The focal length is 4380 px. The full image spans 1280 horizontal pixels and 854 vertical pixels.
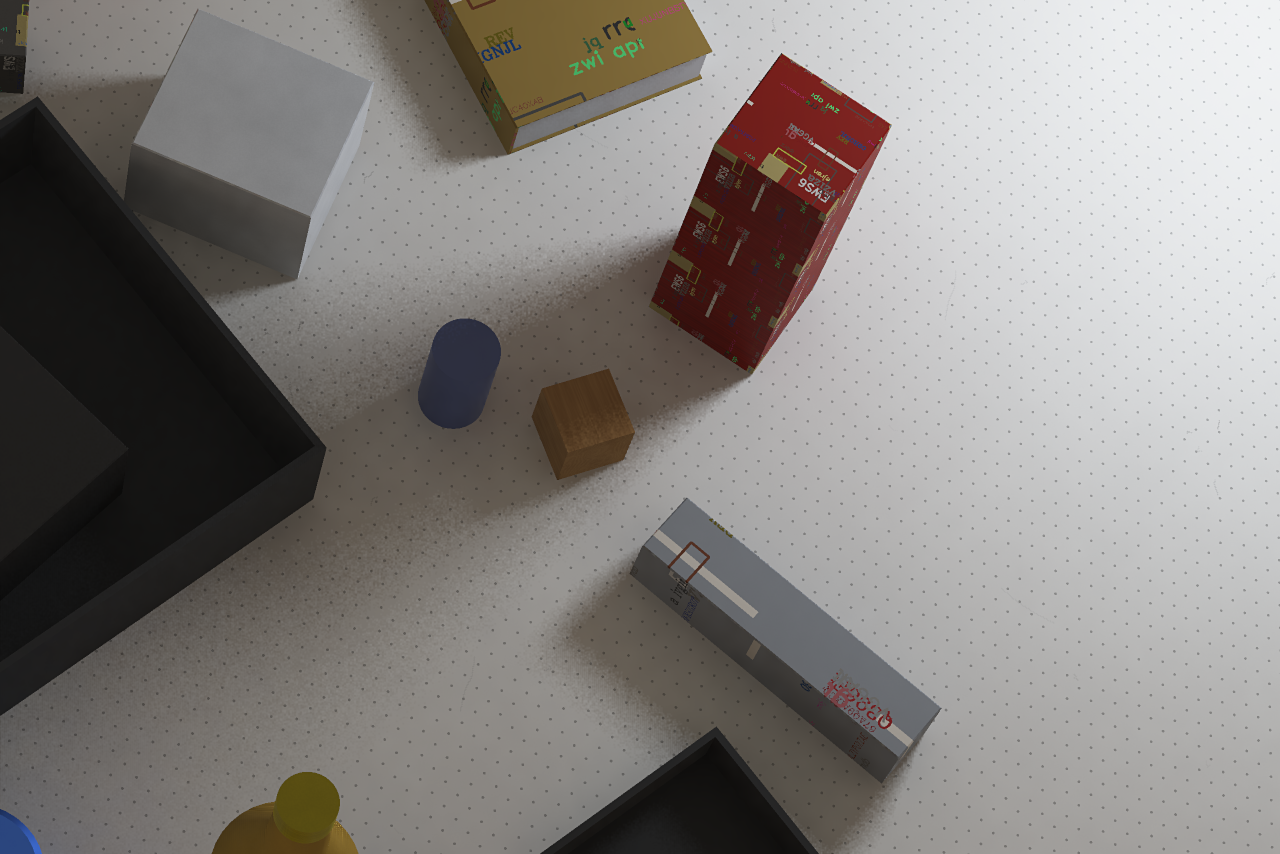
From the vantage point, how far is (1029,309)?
8.420ft

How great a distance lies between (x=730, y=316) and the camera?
247.8cm

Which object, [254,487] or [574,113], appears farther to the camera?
[574,113]

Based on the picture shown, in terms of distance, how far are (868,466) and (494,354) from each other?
9.30 inches

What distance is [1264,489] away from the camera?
2546 millimetres

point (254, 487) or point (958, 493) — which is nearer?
point (254, 487)

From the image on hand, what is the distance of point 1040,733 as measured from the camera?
8.081 feet

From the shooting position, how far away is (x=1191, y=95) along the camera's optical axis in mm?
2641

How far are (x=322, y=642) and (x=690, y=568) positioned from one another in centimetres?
20.7

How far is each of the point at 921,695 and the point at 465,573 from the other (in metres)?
0.262

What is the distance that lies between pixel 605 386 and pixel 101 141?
0.326m

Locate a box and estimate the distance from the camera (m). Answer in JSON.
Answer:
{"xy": [247, 143], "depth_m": 2.433}

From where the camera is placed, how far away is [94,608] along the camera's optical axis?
2.321 m

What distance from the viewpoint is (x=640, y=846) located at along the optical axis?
2394 mm

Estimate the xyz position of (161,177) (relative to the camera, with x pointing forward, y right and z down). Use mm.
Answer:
(2445, -267, -139)

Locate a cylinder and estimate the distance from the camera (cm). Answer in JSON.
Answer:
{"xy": [459, 373], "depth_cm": 241.7}

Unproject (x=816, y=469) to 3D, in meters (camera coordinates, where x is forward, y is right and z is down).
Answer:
(2.504, 0.101, 0.024)

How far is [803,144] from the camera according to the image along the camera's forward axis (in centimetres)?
234.3
